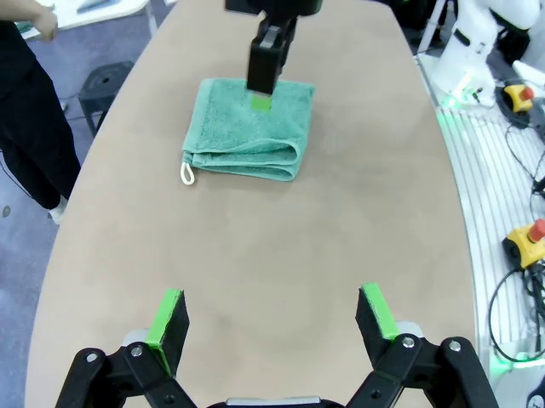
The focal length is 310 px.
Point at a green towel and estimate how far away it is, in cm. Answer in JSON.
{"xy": [233, 138], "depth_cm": 43.0}
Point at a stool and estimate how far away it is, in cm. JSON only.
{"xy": [103, 84], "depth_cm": 123.3}
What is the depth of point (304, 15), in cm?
24.6
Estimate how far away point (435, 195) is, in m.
0.415
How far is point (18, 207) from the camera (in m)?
1.401
